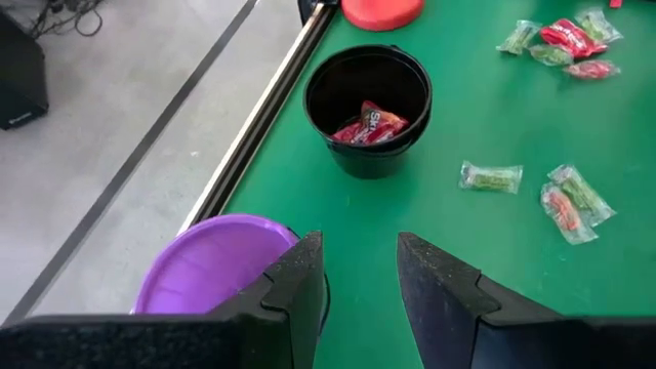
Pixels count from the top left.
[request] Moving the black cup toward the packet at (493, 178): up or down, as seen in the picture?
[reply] Down.
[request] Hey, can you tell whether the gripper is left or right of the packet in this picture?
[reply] Left.
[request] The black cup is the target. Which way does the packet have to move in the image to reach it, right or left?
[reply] Left.
